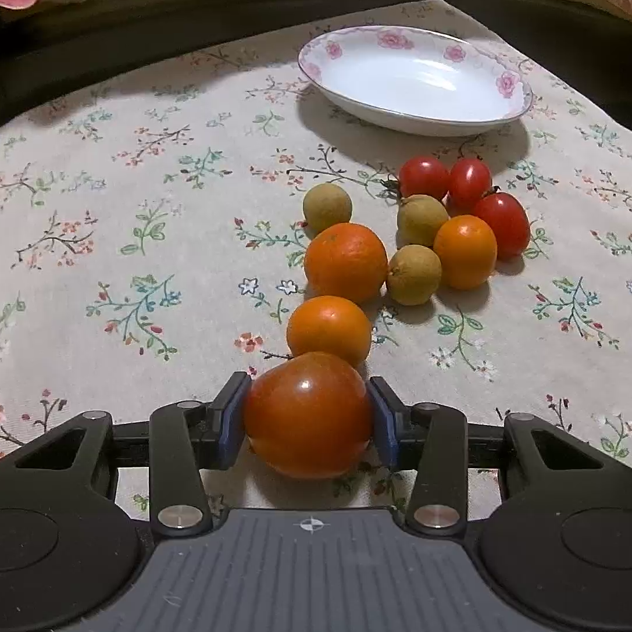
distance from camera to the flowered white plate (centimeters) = 33.4
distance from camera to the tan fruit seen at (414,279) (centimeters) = 18.7
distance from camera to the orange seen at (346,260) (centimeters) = 18.1
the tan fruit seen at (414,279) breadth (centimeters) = 2.4
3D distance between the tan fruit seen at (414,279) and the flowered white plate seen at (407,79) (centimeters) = 23.0
